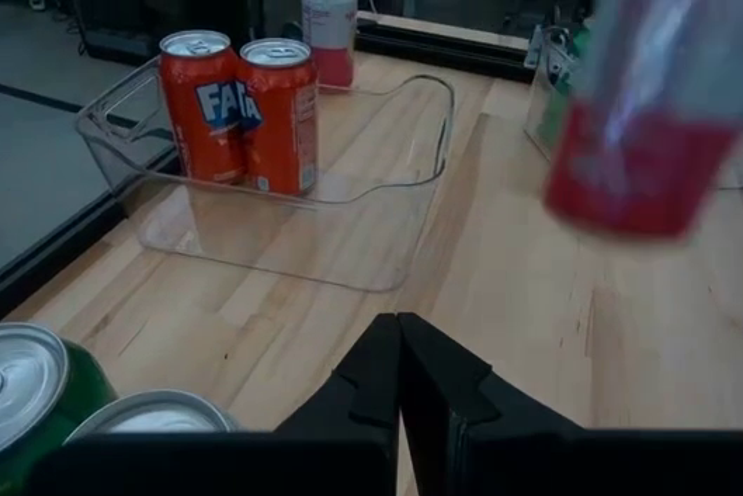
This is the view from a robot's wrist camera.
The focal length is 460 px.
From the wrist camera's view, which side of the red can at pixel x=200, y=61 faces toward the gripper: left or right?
right
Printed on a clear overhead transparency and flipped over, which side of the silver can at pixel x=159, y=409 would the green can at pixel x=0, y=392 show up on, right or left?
right
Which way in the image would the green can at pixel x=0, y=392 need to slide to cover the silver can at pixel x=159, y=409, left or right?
right
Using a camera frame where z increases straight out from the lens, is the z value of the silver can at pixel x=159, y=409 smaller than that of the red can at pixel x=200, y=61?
yes
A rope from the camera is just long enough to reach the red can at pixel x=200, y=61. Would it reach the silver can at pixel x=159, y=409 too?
yes
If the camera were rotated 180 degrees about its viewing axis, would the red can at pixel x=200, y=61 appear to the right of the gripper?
yes
